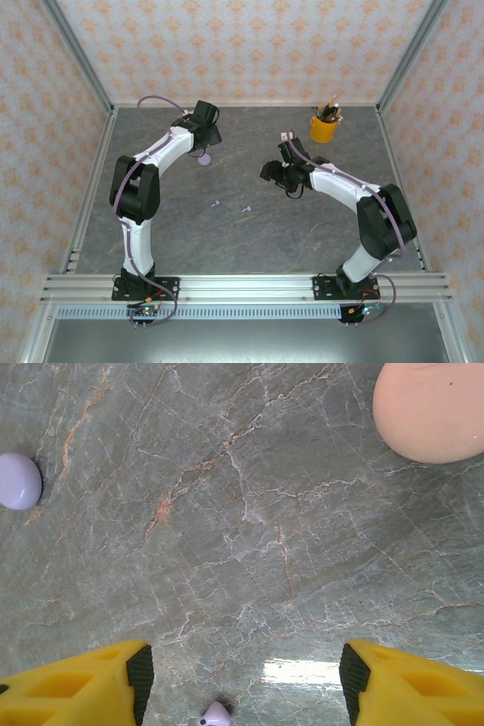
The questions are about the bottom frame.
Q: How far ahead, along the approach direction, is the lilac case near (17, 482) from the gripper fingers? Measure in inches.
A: 7.0 inches
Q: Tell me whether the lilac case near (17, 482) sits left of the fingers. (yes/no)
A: yes
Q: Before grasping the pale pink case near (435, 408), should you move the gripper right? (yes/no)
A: yes
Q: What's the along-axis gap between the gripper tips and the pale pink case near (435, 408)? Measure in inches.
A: 1.7 inches
